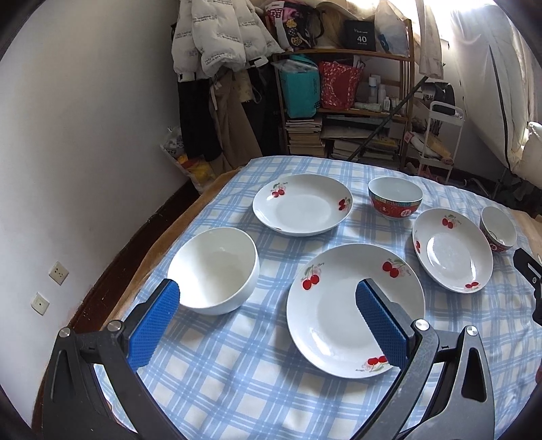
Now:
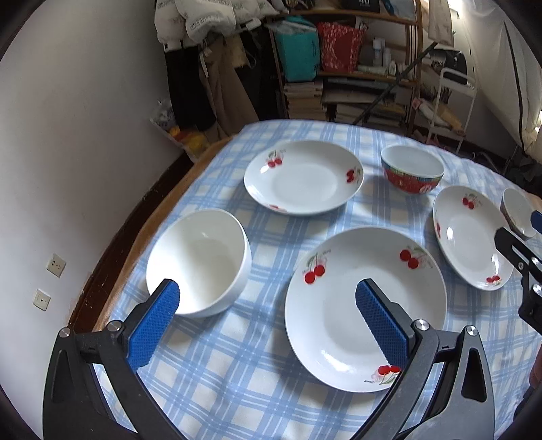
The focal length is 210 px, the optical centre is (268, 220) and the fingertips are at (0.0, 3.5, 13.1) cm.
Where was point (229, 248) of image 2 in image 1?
[240, 259]
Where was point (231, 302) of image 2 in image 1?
[240, 304]
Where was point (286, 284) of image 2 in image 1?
[287, 290]
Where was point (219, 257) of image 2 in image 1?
[231, 266]
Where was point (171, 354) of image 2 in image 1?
[183, 349]
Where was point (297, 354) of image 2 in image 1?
[298, 346]
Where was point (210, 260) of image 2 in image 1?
[222, 269]
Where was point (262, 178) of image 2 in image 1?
[268, 205]
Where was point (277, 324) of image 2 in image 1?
[280, 322]
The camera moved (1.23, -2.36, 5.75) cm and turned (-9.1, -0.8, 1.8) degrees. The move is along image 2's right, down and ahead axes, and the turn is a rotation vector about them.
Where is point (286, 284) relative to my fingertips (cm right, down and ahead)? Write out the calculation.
In image 1: (287, 290)
Lens distortion: small
Without the rotation = (287, 290) rotated by (9.1, 0.8, -1.8) degrees = (291, 254)
Parallax in y = 254 - 284 = -30 px
Pixels from centre = 254 - 220 = 34 px
Depth = (focal length × move down - pixels from centre × move ahead) / parallax = (210 × (-2.36) - 34 × 5.75) / (-30) = (-495.6 - 195.5) / (-30) = -691.1 / (-30) = 23.0 cm
Right of the camera ≈ 2.1 cm
Down from the camera ≈ 7.4 cm
From the fingertips = (right, down, depth) - fingertips = (2.1, 7.4, 23.0) - (0.0, 3.5, 13.1) = (2.1, 3.9, 9.9) cm
Between the fingers? no
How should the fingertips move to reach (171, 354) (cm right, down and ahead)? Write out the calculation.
In image 1: (183, 349)
Lens distortion: too large to triangulate
Estimated depth ≈ 20.3 cm
Right of the camera ≈ -12.1 cm
Down from the camera ≈ 16.9 cm
From the fingertips = (right, down, depth) - fingertips = (-12.1, 16.9, 20.3) - (0.0, 3.5, 13.1) = (-12.1, 13.4, 7.2) cm
Between the fingers? no
